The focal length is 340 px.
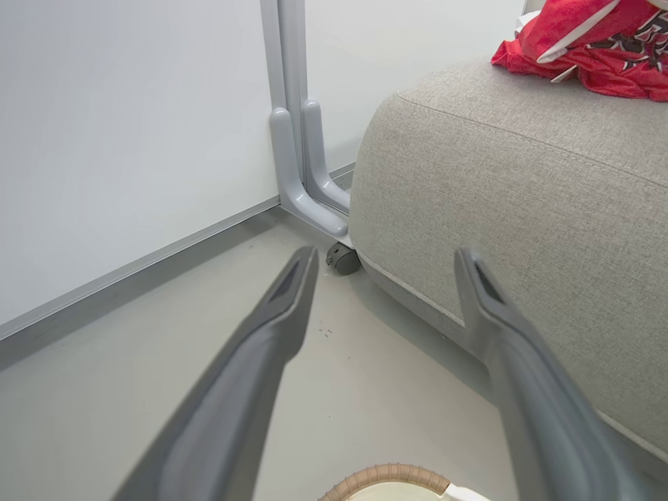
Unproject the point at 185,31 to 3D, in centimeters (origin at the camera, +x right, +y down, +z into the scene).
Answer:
(-18.1, -26.8, 42.4)

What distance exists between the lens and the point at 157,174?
0.486 m

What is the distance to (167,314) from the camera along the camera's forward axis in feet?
1.790

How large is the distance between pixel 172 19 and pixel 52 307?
0.391m

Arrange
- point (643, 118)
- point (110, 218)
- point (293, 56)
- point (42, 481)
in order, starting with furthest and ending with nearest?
point (293, 56)
point (110, 218)
point (42, 481)
point (643, 118)

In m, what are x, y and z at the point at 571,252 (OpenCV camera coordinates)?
(0.194, 0.002, 0.256)

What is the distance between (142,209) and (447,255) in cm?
41.2

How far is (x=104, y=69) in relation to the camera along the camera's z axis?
15.25 inches

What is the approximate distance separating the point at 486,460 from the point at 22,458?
1.699ft

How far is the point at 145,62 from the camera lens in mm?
412

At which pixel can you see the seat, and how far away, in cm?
[592,223], 24.1 cm

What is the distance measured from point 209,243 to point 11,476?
15.81 inches

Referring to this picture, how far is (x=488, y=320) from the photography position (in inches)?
2.93

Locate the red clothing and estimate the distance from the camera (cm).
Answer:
[601,53], 27.1 cm

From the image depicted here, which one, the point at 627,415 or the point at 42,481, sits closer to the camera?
the point at 627,415

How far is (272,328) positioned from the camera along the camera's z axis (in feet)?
0.255

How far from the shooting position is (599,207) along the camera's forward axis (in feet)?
0.779

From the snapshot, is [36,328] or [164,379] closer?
[164,379]

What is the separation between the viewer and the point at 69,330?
20.67 inches
